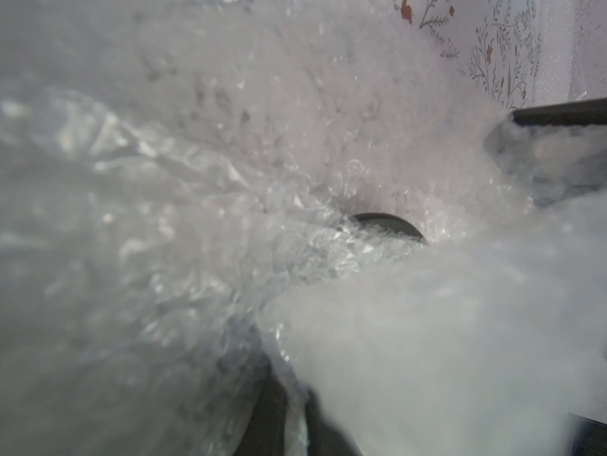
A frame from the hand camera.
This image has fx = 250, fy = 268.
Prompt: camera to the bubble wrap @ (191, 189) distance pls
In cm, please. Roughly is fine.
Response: Around 6 cm

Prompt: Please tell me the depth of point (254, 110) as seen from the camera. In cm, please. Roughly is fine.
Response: Around 7 cm

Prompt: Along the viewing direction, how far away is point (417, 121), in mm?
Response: Around 125 mm

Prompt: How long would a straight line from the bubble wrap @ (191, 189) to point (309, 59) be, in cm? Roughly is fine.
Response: Around 5 cm

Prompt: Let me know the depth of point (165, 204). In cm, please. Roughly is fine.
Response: Around 6 cm

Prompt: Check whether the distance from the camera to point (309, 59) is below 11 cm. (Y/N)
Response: Y

